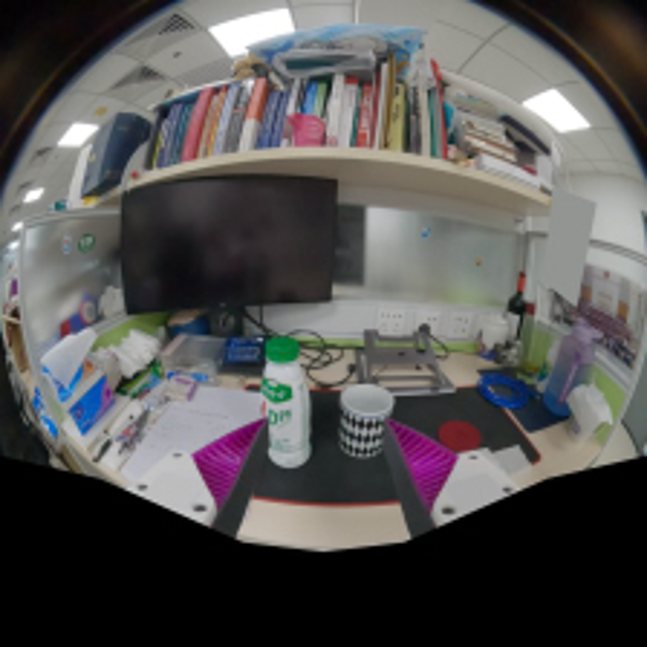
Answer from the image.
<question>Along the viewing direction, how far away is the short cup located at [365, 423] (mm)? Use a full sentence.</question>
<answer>Seen from the camera, the short cup located at [365, 423] lies at a depth of 329 millimeters.</answer>
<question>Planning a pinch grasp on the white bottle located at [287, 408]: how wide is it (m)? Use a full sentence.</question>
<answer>Edge to edge, the white bottle located at [287, 408] spans 0.049 meters.</answer>
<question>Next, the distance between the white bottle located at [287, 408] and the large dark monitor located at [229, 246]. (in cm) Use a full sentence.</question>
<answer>The straight-line distance between the white bottle located at [287, 408] and the large dark monitor located at [229, 246] is 42.1 centimeters.</answer>
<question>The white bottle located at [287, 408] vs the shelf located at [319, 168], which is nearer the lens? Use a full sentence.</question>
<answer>Of the white bottle located at [287, 408] and the shelf located at [319, 168], the lower depth value goes to the white bottle.</answer>
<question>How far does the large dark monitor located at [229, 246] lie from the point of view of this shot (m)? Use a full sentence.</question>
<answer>The large dark monitor located at [229, 246] is at a depth of 0.545 meters.</answer>
